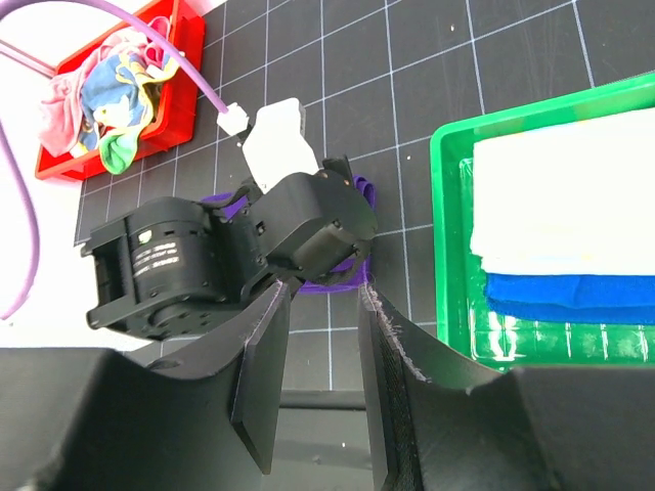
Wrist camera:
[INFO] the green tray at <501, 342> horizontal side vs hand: Right
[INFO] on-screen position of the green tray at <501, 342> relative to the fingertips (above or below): Below
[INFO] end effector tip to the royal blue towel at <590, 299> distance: 29.7 cm
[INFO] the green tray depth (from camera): 38.8 cm
